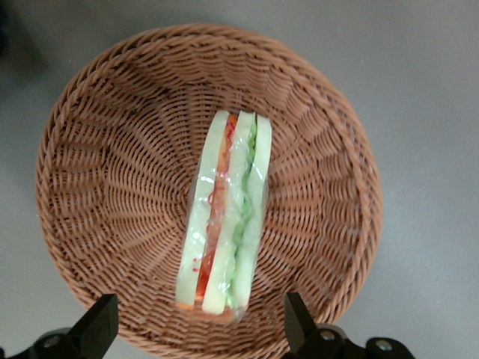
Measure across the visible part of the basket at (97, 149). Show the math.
Real size ≈ 29.0 cm
Opposite edges: (35, 191), (381, 191)
Apparent size = 381 - 35 = 346 px
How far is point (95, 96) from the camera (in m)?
0.243
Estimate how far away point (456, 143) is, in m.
0.251
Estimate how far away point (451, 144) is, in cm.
25.2
